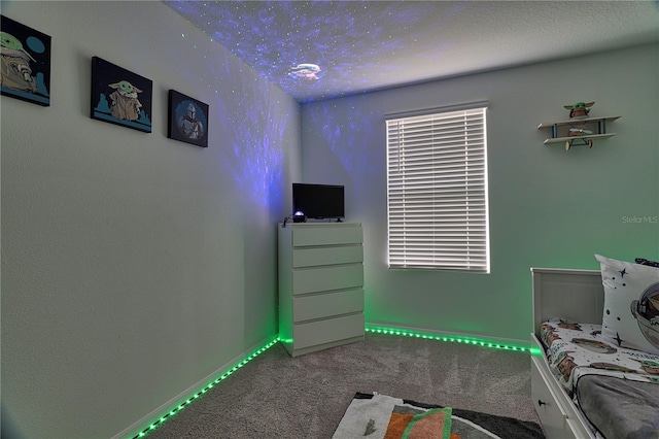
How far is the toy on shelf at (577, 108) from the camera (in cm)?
236.1
